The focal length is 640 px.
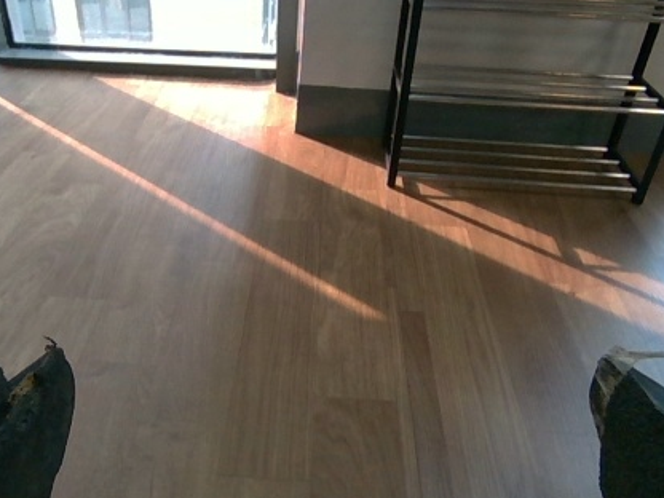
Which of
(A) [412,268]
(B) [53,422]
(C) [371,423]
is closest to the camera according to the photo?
(B) [53,422]

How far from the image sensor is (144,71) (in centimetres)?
158.1

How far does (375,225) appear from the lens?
3.527 feet

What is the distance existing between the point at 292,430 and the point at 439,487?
16.5 centimetres

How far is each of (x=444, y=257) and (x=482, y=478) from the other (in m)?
0.392

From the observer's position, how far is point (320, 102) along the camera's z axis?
4.348 ft

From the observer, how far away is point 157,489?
638 millimetres

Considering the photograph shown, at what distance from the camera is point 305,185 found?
1.171 meters

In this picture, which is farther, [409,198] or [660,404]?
[409,198]

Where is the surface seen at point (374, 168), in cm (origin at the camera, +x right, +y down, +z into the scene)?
(8.0, -15.7, 124.6)

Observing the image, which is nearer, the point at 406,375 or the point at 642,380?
the point at 642,380

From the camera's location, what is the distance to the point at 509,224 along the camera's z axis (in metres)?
1.105

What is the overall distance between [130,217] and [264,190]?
9.68 inches

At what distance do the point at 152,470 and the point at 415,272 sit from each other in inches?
19.06

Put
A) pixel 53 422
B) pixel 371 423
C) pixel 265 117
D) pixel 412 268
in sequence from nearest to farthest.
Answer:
pixel 53 422 → pixel 371 423 → pixel 412 268 → pixel 265 117

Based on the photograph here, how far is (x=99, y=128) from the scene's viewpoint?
4.351ft

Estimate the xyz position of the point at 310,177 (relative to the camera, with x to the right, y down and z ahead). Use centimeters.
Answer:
(-4.2, -13.3, 119.5)

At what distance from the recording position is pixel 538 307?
3.020 ft

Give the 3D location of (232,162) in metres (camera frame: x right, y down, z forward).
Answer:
(-0.196, -0.170, 1.233)

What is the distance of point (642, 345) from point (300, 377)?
0.453 m

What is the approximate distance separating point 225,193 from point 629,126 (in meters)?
0.811

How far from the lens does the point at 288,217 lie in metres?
1.077
